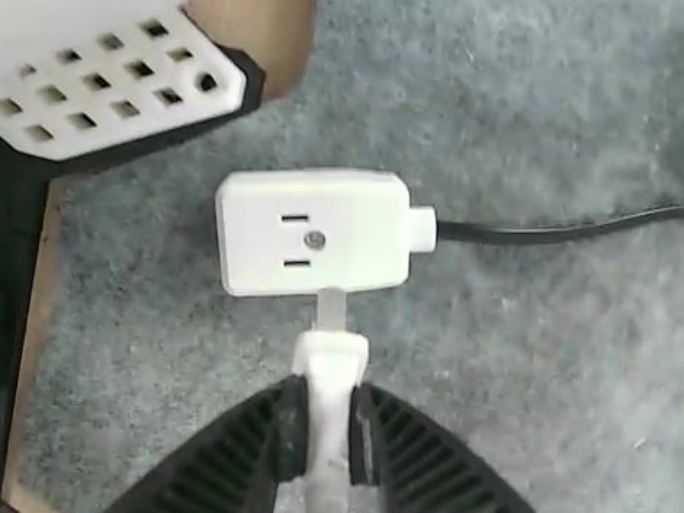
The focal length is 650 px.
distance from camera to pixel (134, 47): 6.0 in
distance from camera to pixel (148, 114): 6.2 in
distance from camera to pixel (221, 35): 6.7 in
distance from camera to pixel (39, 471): 7.7 in
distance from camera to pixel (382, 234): 6.5 in
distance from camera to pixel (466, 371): 7.8 in
